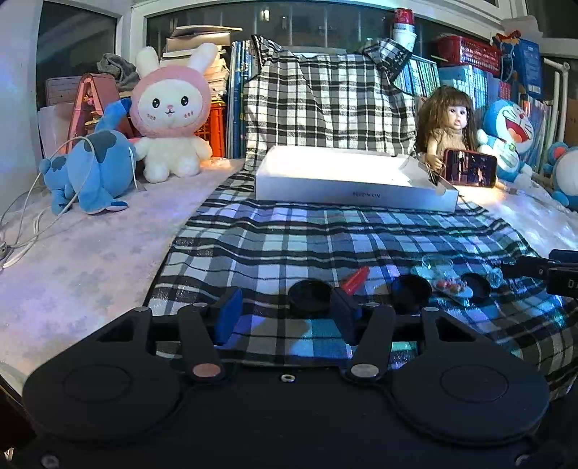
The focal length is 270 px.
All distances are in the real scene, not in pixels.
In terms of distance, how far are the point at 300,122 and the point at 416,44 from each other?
2.126 feet

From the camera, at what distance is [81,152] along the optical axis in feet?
1.094

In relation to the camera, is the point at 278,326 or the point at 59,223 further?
the point at 59,223

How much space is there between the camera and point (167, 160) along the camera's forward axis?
0.486 metres

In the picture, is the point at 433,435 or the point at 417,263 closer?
the point at 433,435

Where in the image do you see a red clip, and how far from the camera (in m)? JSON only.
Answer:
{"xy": [356, 280], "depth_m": 0.207}

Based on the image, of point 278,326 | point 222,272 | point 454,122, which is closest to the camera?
point 278,326

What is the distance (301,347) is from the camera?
6.21 inches

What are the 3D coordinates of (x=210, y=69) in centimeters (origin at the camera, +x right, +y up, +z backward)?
(-17.1, 34.9, -51.0)

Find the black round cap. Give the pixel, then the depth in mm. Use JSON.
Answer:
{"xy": [310, 296], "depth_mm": 190}

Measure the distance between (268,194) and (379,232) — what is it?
0.156m

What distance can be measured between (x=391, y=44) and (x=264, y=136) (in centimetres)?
37.4

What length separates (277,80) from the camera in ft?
1.754

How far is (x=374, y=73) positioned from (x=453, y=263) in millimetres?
498

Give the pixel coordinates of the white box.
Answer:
(356, 180)

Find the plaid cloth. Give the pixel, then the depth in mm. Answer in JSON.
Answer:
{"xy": [325, 238], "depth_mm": 281}

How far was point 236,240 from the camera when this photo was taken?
10.49 inches

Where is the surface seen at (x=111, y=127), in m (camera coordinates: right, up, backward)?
(-0.334, 0.188, -0.407)

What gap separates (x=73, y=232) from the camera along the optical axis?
28.1cm

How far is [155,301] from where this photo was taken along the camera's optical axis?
184mm

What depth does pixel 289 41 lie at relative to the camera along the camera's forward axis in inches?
29.96
